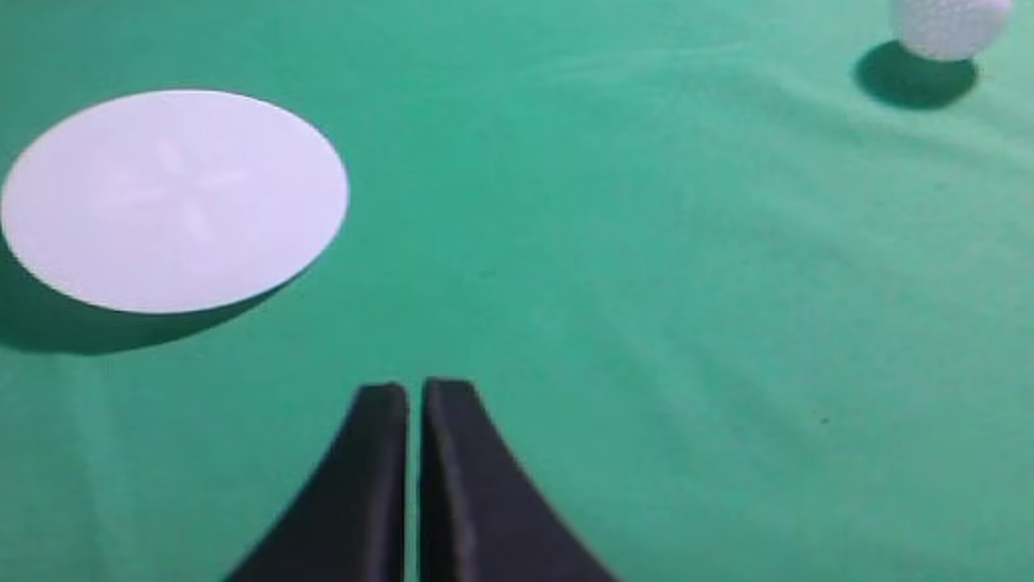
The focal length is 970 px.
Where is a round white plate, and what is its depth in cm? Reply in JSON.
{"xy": [165, 202], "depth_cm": 33.7}
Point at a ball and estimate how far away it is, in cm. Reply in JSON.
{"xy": [951, 4], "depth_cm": 35.2}
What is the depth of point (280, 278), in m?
0.31
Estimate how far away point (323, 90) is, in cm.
39.7
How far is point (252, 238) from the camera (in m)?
0.32
